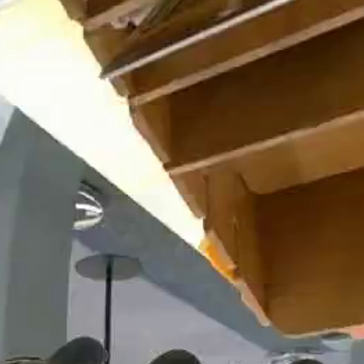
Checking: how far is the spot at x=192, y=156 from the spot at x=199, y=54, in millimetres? It's about 31 millimetres.
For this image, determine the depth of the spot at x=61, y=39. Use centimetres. The camera is 28.1 centimetres from the spot at x=61, y=39.
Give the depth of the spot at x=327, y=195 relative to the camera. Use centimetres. The depth is 24.0 centimetres.
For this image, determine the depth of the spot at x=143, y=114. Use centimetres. About 18.1 centimetres.
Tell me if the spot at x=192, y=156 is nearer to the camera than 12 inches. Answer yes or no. Yes.
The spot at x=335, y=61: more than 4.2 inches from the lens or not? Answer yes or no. Yes.
